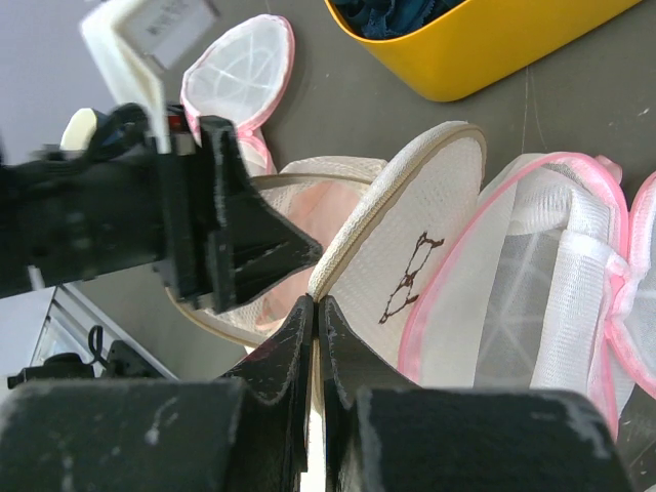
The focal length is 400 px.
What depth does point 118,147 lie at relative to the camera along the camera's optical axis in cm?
18.9

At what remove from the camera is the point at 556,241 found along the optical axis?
27.4 centimetres

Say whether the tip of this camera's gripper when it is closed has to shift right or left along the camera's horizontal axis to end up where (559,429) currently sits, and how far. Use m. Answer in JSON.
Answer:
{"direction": "right", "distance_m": 0.022}

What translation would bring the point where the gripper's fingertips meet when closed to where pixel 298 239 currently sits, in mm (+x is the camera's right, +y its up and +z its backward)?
(-14, 26, -100)

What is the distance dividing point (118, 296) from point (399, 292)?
1.680ft

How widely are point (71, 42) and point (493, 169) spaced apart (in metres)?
0.602

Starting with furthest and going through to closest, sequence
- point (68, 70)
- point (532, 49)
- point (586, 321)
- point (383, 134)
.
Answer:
point (68, 70), point (383, 134), point (532, 49), point (586, 321)

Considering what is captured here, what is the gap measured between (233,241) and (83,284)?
0.540 m

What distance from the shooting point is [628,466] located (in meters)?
0.243

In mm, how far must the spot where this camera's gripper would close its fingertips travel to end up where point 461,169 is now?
93

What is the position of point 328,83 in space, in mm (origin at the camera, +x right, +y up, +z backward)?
(1, 174, -419)

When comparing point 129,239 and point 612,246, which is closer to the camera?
point 129,239

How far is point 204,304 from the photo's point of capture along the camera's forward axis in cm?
21.0

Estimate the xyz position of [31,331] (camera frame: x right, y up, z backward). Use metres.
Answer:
(-0.495, -0.137, -0.663)

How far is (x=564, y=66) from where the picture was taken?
0.298 m

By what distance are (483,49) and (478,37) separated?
16 mm

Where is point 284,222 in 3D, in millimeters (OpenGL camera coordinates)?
(-25, 16, -236)

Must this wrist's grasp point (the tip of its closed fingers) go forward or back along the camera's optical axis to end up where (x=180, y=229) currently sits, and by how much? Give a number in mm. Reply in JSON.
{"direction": "forward", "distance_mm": 43}

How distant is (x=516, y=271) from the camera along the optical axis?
28.9 cm

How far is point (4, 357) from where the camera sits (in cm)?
64.1

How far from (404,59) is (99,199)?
0.207m

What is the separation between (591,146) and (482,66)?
9.6cm

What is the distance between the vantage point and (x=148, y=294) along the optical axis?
21.07 inches

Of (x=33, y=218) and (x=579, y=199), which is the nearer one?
(x=33, y=218)

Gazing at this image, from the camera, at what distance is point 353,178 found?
26.2 cm

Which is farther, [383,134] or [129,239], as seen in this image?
[383,134]

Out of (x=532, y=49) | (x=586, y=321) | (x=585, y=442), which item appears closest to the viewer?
(x=585, y=442)
